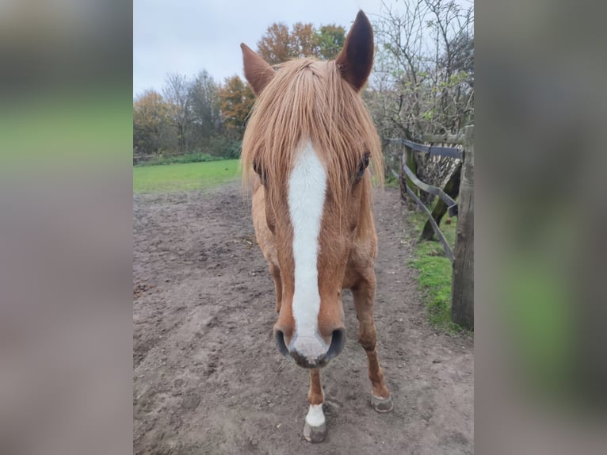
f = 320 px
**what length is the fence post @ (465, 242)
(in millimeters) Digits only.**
1155

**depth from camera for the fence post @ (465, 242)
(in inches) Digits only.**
74.3

